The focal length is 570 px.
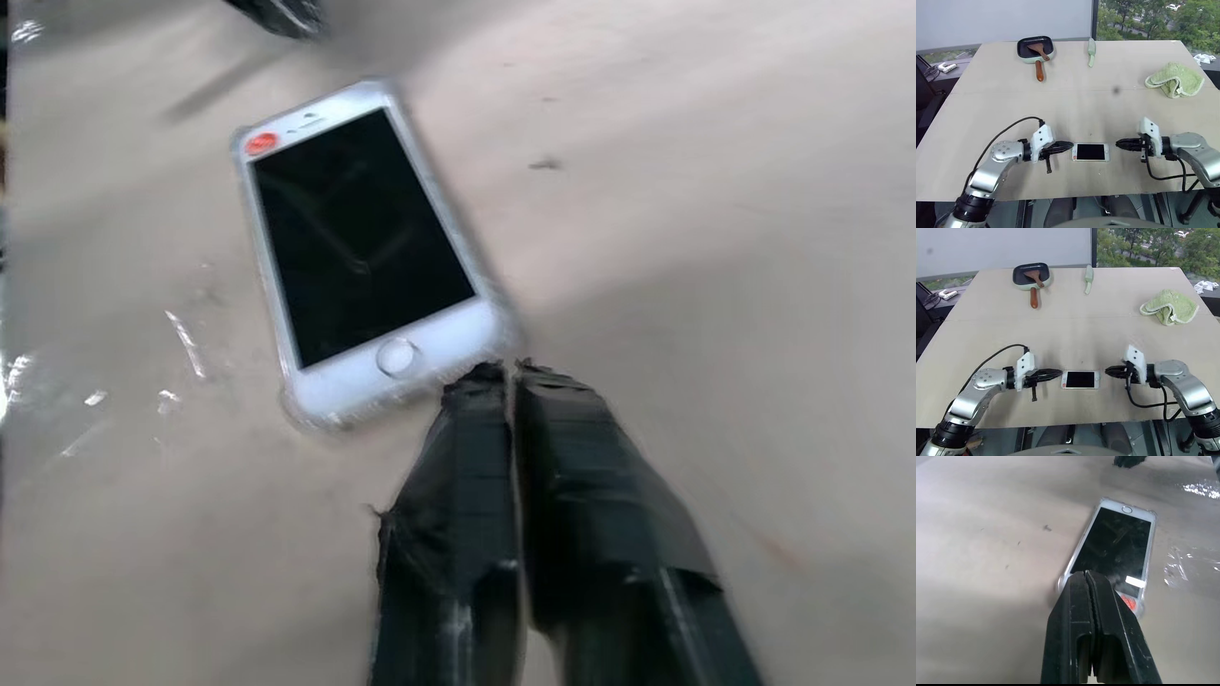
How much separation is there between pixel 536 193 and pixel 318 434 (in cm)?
9.1

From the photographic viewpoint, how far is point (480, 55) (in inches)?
7.77

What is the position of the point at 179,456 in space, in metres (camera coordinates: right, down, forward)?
(-0.072, 0.031, 0.148)

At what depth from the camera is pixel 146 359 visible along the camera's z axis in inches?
6.54

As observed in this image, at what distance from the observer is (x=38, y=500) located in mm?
150

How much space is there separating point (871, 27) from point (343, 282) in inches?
6.72

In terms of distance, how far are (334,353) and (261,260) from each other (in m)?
0.045

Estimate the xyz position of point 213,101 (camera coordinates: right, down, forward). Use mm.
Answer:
(-94, -95, 221)

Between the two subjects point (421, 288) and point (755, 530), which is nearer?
point (755, 530)

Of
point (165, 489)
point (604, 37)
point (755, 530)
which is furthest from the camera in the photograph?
point (604, 37)

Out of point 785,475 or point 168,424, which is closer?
point 785,475

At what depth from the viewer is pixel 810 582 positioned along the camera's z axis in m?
0.103

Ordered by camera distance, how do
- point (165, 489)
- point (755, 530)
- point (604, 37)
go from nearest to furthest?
point (755, 530) < point (165, 489) < point (604, 37)

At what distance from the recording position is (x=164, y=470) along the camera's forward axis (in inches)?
5.76

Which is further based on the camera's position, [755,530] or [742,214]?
[742,214]

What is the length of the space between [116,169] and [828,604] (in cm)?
25.3

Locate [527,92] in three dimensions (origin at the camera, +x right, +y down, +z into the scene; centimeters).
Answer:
(2.5, -8.1, 18.3)

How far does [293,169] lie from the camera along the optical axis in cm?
18.6

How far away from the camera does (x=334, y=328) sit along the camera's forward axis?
6.06 inches

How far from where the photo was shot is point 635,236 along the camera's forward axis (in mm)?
150

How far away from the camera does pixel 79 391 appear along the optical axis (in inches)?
6.51

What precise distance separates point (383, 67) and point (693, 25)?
0.106 m
